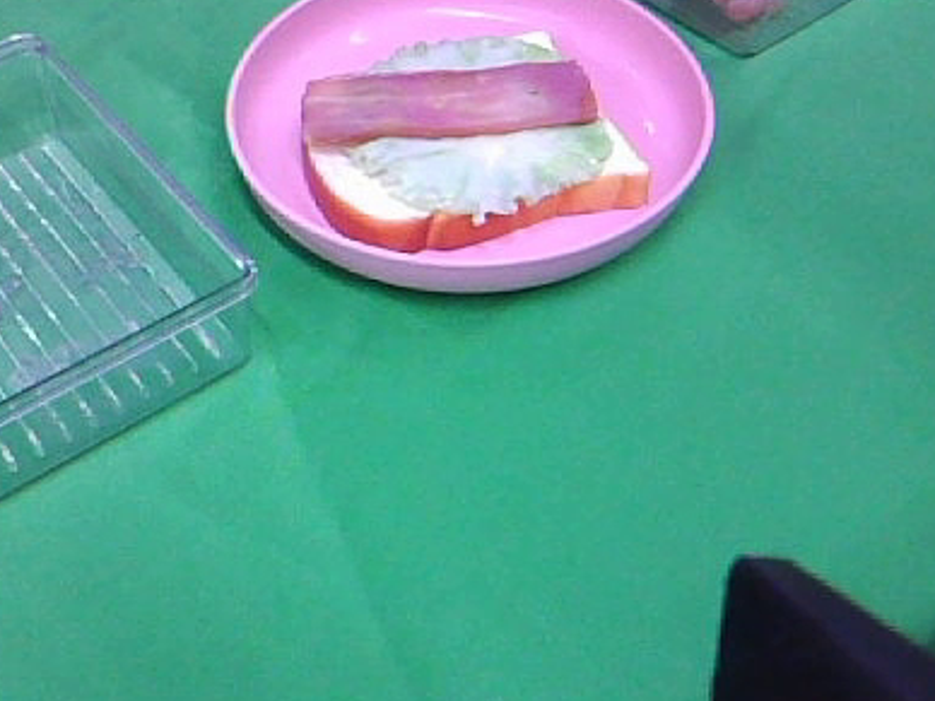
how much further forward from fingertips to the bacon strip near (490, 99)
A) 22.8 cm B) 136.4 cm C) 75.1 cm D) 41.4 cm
D) 41.4 cm
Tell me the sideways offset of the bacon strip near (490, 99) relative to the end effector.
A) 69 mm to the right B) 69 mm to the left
A) 69 mm to the right
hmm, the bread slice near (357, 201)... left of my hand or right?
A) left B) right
B) right
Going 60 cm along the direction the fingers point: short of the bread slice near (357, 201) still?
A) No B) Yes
A) No
